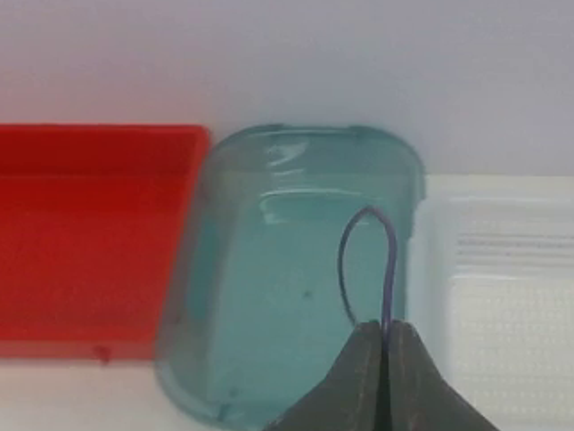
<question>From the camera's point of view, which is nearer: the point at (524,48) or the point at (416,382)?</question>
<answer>the point at (416,382)</answer>
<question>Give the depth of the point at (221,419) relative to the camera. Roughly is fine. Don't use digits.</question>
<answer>sixty-one centimetres</answer>
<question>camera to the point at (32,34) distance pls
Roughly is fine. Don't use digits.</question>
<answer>eighty centimetres</answer>
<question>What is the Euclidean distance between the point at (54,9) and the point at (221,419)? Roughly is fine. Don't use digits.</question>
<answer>forty-six centimetres</answer>
